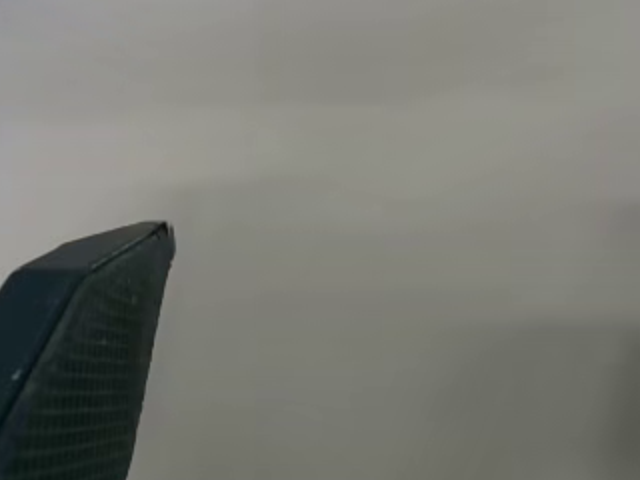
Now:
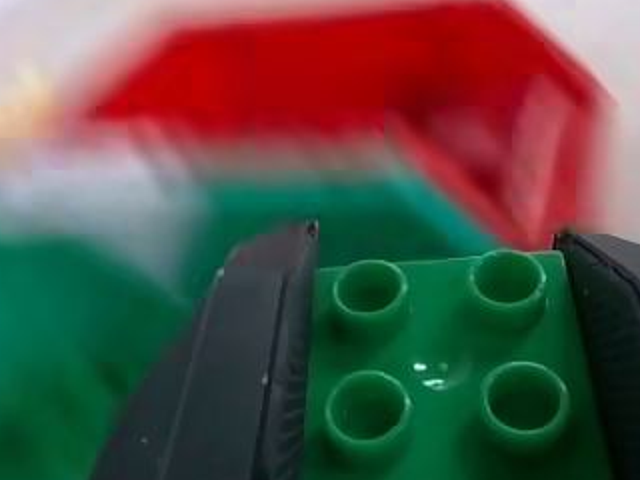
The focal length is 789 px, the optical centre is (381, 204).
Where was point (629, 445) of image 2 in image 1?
on the gripper
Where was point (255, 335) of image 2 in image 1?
on the gripper
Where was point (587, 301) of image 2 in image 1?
on the gripper
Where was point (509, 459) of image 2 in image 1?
on the gripper
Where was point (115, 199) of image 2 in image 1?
out of view
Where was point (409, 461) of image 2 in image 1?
out of view
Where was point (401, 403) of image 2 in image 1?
out of view
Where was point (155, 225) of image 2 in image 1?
out of view
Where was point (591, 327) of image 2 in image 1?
on the gripper
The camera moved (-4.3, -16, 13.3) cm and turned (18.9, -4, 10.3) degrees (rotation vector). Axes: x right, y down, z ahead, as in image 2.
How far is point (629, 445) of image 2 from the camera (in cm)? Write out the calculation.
In image 1: it moves with the camera, so can't triangulate
Depth ~ 6.9 cm
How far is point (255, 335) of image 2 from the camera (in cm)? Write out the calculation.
In image 1: it moves with the camera, so can't triangulate
Depth ~ 6.7 cm
